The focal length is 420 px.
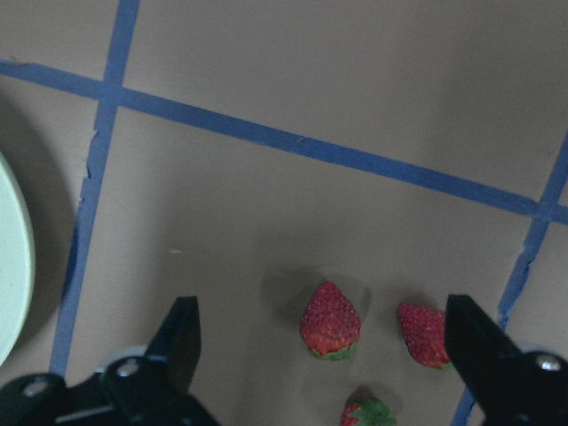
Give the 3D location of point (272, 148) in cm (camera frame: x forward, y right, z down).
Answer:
(21.5, -0.9, -3.2)

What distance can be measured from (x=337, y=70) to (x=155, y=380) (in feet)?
0.541

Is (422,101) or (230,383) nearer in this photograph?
(422,101)

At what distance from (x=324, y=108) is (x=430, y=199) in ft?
0.243

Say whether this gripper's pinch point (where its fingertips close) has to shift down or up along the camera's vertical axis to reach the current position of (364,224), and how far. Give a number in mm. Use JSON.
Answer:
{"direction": "up", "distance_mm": 32}

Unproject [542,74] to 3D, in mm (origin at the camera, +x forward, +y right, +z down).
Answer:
(209, 127, -69)

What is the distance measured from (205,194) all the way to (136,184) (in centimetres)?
3.6

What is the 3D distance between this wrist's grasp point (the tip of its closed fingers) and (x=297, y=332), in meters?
0.082

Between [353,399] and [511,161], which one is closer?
[511,161]

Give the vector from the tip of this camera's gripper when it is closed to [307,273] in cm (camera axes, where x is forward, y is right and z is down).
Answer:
(6.9, -0.2, -0.4)

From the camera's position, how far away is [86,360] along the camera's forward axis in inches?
9.31

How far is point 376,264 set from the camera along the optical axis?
0.228 metres

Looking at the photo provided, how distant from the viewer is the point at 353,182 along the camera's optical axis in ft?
0.718

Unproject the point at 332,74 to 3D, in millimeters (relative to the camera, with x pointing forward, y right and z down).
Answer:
(208, 21, -69)

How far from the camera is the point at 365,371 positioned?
24.1cm

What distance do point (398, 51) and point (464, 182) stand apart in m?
0.076

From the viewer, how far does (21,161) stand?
0.701 feet

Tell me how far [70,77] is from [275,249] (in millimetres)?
136

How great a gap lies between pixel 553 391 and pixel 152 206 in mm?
189

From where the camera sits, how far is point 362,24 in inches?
8.02

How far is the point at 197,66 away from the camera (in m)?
0.207

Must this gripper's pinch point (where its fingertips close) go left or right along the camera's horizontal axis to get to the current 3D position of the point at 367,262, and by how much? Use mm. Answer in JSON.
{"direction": "right", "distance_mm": 31}

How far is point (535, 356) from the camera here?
107mm

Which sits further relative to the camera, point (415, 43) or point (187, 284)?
point (187, 284)

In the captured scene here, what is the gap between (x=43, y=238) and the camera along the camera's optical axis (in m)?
0.221
